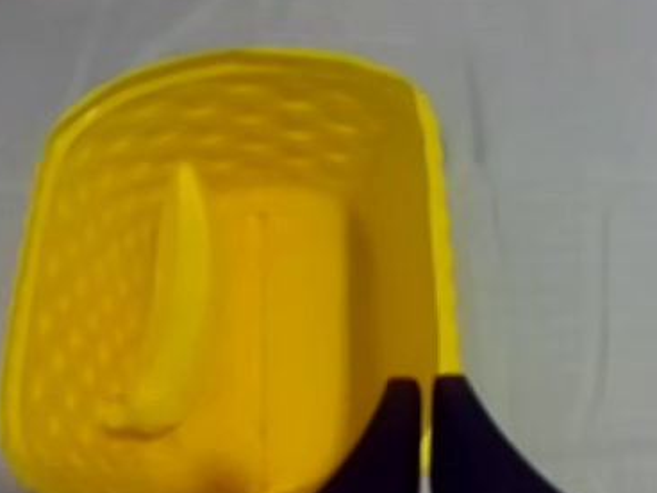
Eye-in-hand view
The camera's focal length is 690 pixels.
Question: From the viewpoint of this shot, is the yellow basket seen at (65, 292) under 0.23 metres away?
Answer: no

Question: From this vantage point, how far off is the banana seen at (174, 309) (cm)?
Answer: Estimated at 38.4 centimetres.

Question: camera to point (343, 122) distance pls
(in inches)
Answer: Close to 14.2 inches.

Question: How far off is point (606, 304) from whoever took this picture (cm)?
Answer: It's 38.6 centimetres away.

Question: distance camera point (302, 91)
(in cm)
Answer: Roughly 35.0 centimetres.

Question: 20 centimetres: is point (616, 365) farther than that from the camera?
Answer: yes

